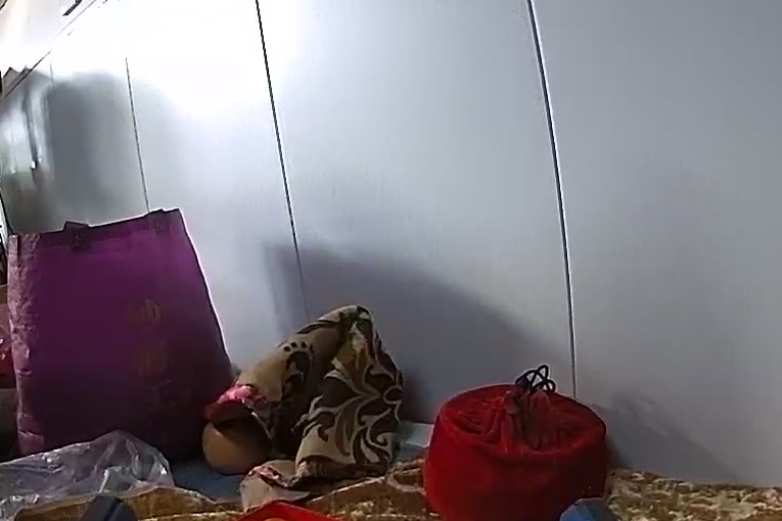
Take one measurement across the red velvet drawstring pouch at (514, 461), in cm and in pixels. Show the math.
True size ≈ 17.3 cm
Opposite edges: (424, 490), (605, 432)
Size in pixels = sqrt((605 - 424)^2 + (490 - 432)^2) = 190 px
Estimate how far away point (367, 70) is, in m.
0.68
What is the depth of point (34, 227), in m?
1.54
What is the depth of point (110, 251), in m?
0.64
